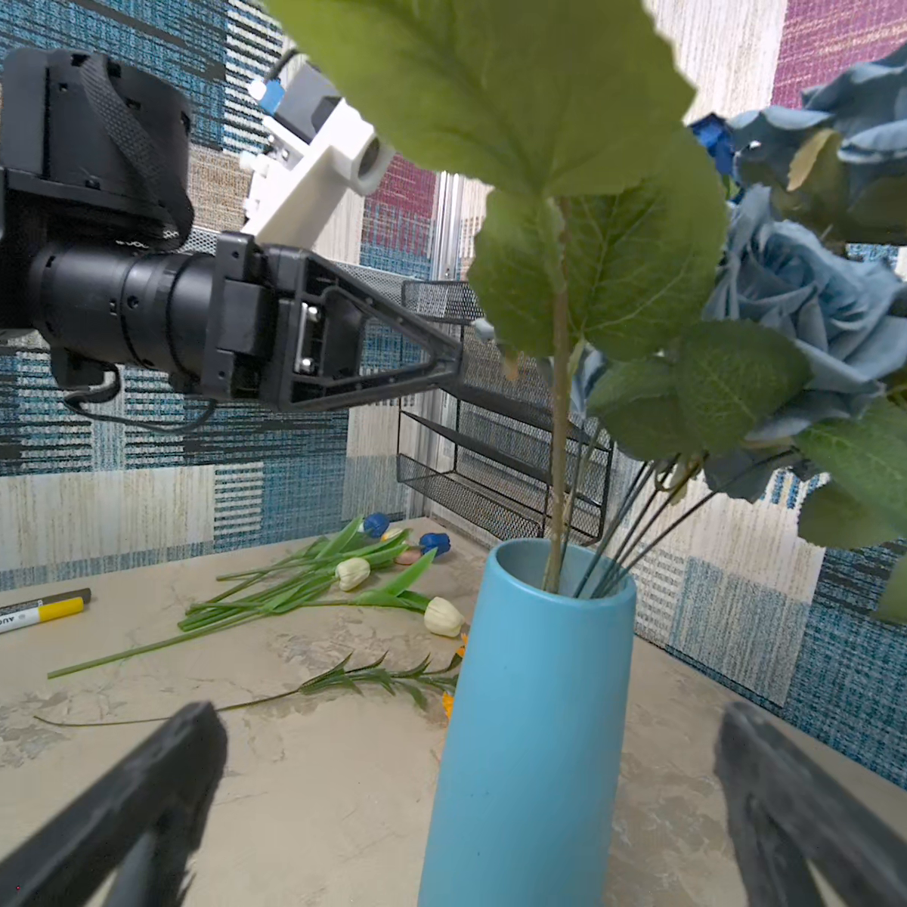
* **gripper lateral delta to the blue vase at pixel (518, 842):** Right: 24 mm
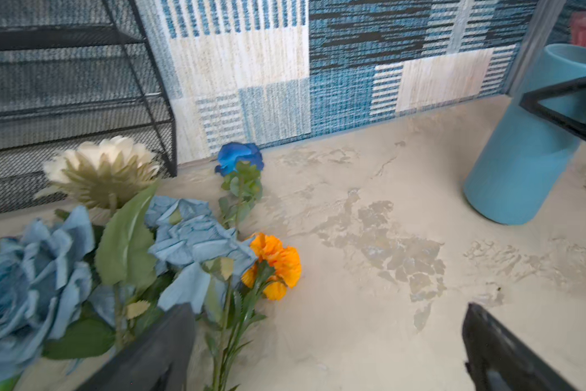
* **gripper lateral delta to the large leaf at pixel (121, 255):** Left: 166 mm
